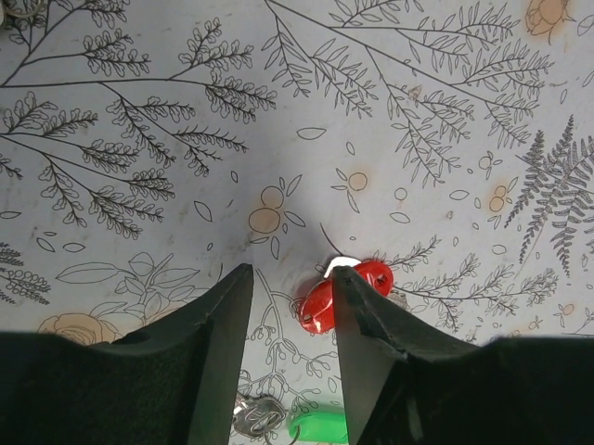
Q1. Can you tell me whether the green-tagged key seen at [318, 426] is more than 2.6 inches from the gripper's fingertips in a straight line?
A1. Yes.

Q2. Need to move the gripper away from the red-tagged key seen at [316, 314] — which way sideways should it go?
A2. Left.

Q3. To drag the red-tagged key seen at [316, 314] across to the green-tagged key seen at [318, 426], does it go up or down in the image?
A3. Down.

